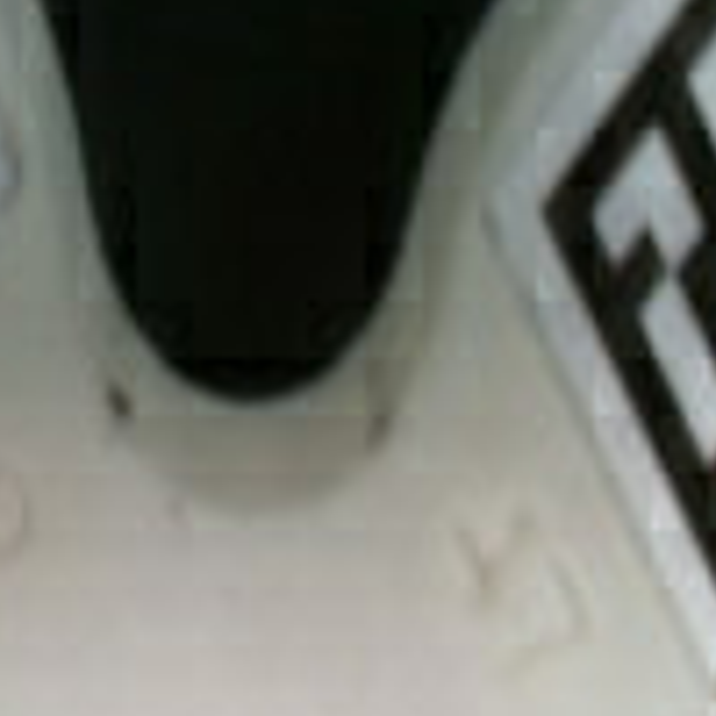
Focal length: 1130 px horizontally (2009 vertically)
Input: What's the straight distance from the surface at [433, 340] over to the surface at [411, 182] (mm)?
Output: 36 millimeters.
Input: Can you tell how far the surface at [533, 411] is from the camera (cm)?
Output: 7.6 centimeters.
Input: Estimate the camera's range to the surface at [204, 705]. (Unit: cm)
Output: 7.6 centimeters.
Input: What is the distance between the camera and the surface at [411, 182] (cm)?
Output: 10.9 centimeters.
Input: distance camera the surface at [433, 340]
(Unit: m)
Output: 0.074 meters.
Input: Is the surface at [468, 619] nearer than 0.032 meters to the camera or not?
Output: No.
